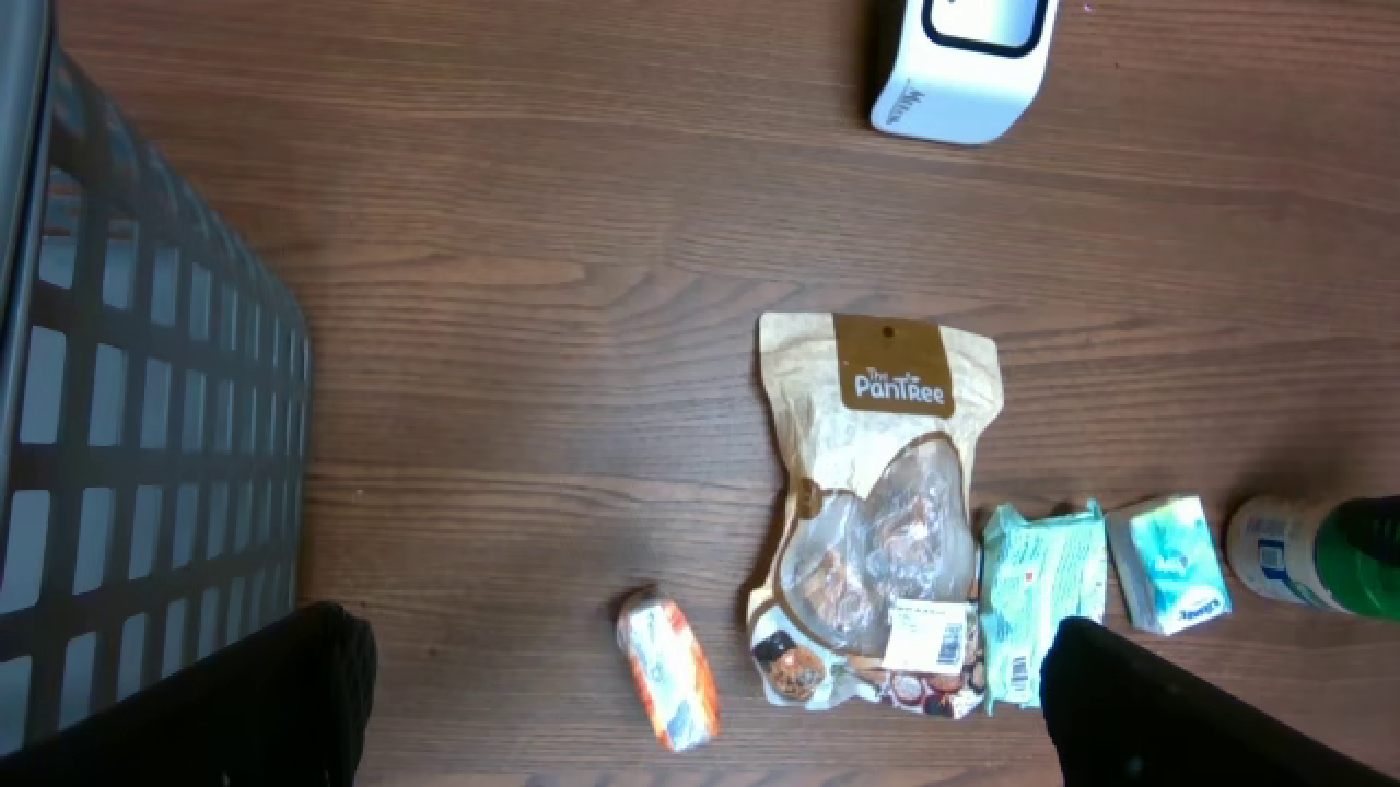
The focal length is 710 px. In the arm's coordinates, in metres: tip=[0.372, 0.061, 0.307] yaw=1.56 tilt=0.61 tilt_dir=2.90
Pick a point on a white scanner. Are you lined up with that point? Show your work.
White scanner: pixel (965, 47)
Spot straight below the gripper: (610, 525)
Offset right in the image ≈ 0.188 m
Offset up in the image ≈ 0.269 m
Image right, in the arm's axes = (cos(yaw), sin(yaw)) = (cos(1.56), sin(1.56)) = (0.011, 1.000)
Image up, in the arm's axes = (-sin(yaw), cos(yaw)) = (-1.000, 0.011)
Move = offset right × image right + offset up × image up = 0.188 × (0.011, 1.000) + 0.269 × (-1.000, 0.011) = (-0.267, 0.191) m
Target = tip + move = (0.372, 0.061) + (-0.267, 0.191) = (0.105, 0.252) m
Distance to move = √((-0.267)² + 0.191²) = 0.328 m
Lined up (within 0.02 m)? 0.328 ≥ 0.02, so no
